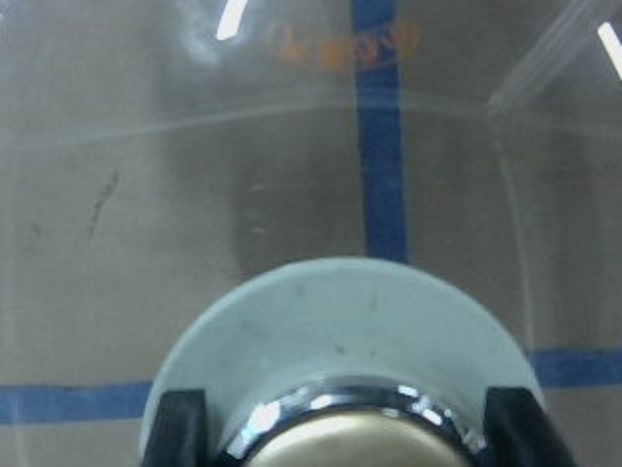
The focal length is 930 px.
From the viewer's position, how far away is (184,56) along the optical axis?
218 millimetres

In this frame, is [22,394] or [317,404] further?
[22,394]

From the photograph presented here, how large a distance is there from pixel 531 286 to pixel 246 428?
113mm

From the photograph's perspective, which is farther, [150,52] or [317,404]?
[150,52]

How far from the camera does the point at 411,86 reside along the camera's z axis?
0.219 m

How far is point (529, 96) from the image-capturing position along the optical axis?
220mm

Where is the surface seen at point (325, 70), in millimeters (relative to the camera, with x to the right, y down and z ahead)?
(3, -38, 219)

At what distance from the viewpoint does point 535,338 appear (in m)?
0.233

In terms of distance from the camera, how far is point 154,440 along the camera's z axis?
135mm

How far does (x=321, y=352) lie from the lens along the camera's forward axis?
0.150 metres

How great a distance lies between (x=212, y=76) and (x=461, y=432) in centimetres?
11.5

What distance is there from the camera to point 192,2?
21.5 cm

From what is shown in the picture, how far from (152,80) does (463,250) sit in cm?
8.5

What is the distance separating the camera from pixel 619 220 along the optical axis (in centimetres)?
22.7

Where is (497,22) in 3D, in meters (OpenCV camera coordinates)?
(0.043, -0.049, 0.216)

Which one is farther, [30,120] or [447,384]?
[30,120]

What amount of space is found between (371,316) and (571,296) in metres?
0.094

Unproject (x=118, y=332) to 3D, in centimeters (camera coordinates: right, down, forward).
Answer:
(-4.8, 2.5, 23.3)

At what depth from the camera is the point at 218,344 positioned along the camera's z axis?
155mm

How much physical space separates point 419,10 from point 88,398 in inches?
4.96

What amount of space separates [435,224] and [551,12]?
0.183 feet
